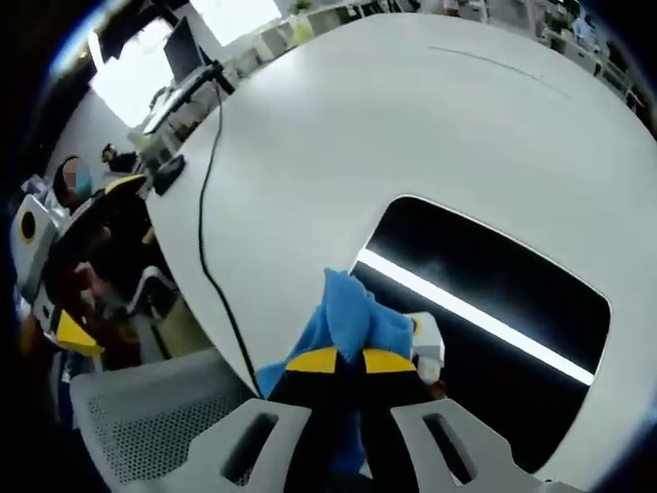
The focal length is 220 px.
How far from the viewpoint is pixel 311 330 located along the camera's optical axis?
0.408 ft

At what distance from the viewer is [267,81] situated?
14.44 inches

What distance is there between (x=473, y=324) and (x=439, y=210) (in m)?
0.083

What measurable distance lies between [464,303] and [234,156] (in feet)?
1.046

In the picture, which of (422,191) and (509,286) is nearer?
(509,286)

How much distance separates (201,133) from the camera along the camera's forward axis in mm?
373

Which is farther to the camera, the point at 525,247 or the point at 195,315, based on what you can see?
the point at 195,315

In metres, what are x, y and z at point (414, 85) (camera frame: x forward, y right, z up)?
(0.211, 0.098, 0.218)

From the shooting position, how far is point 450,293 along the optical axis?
12.4cm

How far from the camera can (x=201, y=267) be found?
0.674ft

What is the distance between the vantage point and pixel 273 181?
0.212 meters

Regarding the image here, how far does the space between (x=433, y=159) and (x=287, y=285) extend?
161mm

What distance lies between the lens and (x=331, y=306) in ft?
0.379

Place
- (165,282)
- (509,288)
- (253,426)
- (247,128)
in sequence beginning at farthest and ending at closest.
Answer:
(165,282)
(247,128)
(509,288)
(253,426)

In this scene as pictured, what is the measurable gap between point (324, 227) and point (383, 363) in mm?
114

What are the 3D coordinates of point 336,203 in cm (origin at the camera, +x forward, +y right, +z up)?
(17.6, -0.3, 3.9)

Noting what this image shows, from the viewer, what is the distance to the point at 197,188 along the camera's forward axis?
0.271 meters

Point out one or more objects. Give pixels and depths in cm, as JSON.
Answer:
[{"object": "cloth", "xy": [351, 320], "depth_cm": 11.1}]
